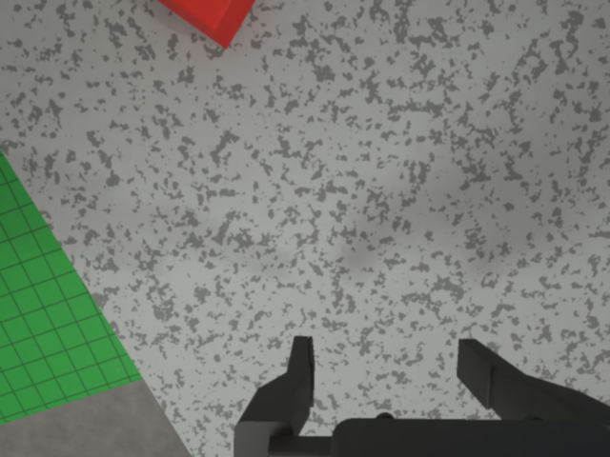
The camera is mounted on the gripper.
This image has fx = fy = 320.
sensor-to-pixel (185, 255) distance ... 7.9 inches
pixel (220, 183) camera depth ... 7.6 inches
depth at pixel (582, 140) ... 7.3 inches
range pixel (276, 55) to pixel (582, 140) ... 7.2 inches
